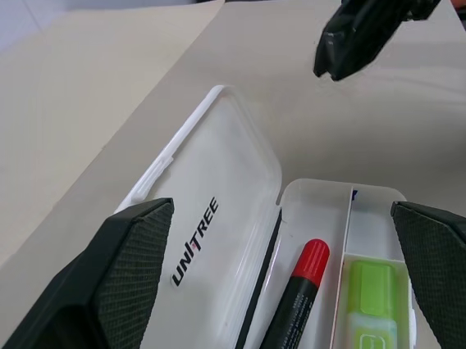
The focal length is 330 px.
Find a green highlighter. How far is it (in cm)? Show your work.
Position in the image: (372, 327)
Edge pixels: (348, 322), (395, 322)
Size in the image = 395 - 348 = 47 px
Actual size ≈ 2.4 cm
Distance from the camera = focal length · actual size / size in the image = 330 · 2.4 / 47 = 16.9 cm
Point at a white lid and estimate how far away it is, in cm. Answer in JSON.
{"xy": [217, 168], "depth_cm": 18.9}
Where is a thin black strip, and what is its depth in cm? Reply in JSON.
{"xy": [241, 340], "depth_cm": 17.8}
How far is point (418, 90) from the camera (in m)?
0.334
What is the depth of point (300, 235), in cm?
22.2
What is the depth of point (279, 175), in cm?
25.7
